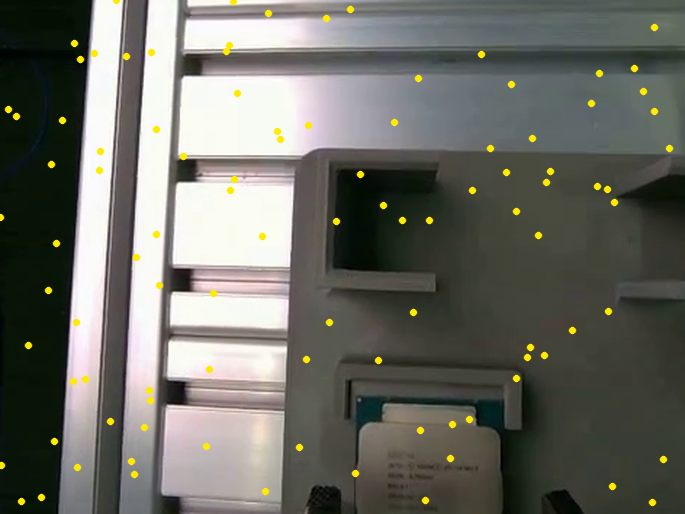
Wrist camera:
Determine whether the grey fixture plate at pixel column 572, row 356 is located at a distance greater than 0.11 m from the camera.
Yes.
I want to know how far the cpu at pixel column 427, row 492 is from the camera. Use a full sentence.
The depth of the cpu at pixel column 427, row 492 is 0.172 m.
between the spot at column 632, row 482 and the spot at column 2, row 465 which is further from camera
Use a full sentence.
As for the spot at column 632, row 482 and the spot at column 2, row 465, the farther away is the spot at column 2, row 465.
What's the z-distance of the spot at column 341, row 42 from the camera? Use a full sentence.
The depth of the spot at column 341, row 42 is 0.204 m.
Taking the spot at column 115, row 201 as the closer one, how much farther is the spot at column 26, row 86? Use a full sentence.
The range offset of the spot at column 26, row 86 beyond the spot at column 115, row 201 is 0.912 m.
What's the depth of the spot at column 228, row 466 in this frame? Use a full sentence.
The distance from the camera to the spot at column 228, row 466 comes out to 0.203 m.
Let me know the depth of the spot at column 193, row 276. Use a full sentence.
The distance from the camera to the spot at column 193, row 276 comes out to 0.210 m.
